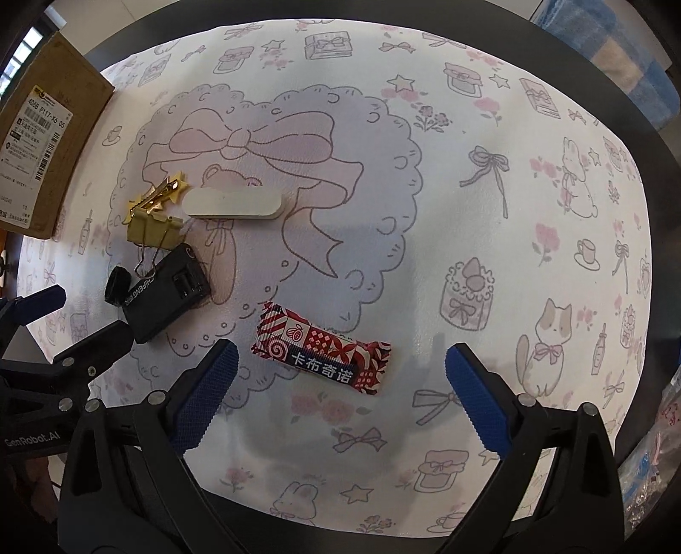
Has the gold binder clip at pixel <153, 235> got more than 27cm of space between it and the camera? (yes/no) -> No.
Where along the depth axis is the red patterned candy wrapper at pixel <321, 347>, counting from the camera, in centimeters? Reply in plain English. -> It's 11.7cm away.
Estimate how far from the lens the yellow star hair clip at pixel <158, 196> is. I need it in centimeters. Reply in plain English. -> Looks like 13.7cm.
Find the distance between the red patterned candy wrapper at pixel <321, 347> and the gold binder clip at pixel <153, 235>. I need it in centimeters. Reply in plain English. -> Roughly 11.3cm.
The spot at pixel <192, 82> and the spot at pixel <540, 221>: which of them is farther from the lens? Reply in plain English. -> That's the spot at pixel <192, 82>.
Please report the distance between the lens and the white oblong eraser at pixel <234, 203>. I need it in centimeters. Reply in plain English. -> Depth: 13.1cm.
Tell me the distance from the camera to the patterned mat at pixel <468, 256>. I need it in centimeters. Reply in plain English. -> Around 12.3cm.
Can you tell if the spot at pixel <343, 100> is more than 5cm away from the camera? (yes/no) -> Yes.
